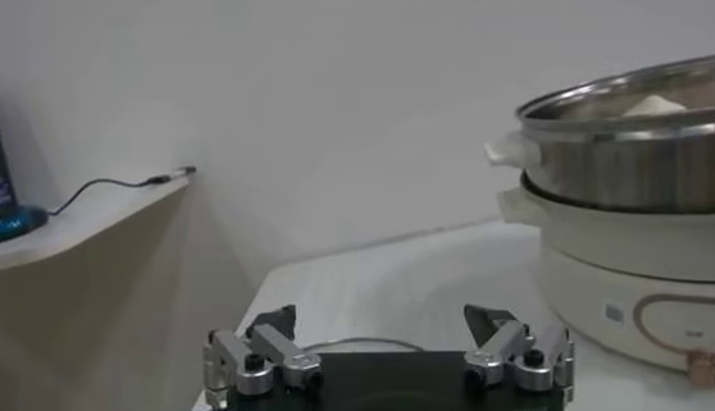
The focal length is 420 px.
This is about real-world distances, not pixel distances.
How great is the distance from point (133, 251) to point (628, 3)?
94.4 cm

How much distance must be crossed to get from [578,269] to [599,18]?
1.538ft

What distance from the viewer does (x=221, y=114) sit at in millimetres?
721

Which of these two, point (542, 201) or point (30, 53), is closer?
point (542, 201)

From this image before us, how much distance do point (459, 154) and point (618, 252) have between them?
1.324ft

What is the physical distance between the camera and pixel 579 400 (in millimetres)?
341

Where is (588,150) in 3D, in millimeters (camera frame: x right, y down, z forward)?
(179, -43, 324)

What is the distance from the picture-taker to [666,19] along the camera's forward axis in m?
0.64

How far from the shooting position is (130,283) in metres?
0.82

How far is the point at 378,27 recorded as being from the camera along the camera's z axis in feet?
2.19

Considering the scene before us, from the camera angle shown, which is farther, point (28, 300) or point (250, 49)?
point (28, 300)

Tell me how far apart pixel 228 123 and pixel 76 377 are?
0.66m

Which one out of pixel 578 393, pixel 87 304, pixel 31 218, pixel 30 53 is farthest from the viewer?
pixel 87 304

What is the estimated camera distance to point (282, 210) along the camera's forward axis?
0.76 metres

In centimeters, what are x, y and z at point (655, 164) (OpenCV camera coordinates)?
(20.7, -2.9, 29.0)

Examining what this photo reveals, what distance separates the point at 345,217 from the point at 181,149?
1.027 feet

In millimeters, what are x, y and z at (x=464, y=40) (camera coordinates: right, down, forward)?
(169, -260, 666)

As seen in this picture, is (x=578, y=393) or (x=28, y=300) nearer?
(x=578, y=393)

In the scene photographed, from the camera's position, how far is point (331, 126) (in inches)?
28.21

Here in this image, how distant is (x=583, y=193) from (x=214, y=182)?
60.5 centimetres

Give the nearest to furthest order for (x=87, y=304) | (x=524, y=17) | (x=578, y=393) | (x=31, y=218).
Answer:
(x=578, y=393) < (x=31, y=218) < (x=524, y=17) < (x=87, y=304)

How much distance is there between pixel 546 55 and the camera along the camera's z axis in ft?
2.18

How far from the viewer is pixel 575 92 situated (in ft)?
1.62
